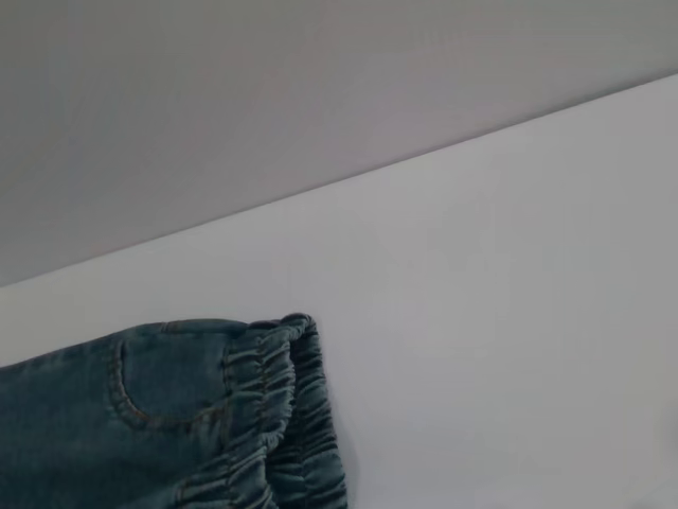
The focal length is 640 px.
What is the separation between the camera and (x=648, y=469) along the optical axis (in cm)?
27.3

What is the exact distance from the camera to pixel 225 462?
29.9 cm

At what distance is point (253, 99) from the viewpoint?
1.278 ft

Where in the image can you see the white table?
[509,319]

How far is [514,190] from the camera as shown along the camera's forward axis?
15.69 inches

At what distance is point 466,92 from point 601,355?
18.8cm

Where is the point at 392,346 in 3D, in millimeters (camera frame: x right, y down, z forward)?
(26, 50, 354)

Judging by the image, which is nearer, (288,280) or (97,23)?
(97,23)

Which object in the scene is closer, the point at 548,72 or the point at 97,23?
the point at 97,23

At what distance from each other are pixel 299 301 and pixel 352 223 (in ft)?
0.22

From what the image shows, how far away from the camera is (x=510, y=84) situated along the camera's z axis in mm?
411

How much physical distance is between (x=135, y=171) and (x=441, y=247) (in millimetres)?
207

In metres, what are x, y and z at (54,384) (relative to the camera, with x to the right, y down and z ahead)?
(-0.187, 0.083, 0.416)

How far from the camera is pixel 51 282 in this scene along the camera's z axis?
19.36 inches

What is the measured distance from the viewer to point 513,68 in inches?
15.77

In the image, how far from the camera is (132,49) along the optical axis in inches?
13.89

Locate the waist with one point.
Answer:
(281,425)

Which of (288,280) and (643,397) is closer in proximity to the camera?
(643,397)

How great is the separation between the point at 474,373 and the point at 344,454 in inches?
3.03
